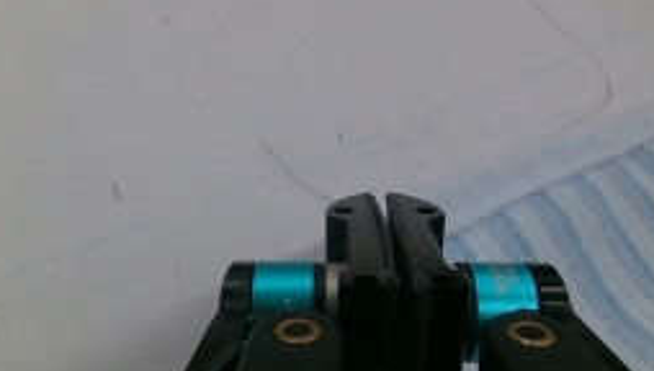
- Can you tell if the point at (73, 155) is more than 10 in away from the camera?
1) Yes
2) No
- 2) No
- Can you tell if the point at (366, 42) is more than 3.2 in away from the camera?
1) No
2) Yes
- 2) Yes
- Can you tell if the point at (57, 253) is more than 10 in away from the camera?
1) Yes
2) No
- 2) No
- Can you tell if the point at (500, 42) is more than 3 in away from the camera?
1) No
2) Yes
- 2) Yes
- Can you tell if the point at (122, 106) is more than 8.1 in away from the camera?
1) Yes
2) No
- 2) No
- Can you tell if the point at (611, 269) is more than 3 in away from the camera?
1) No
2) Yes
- 2) Yes
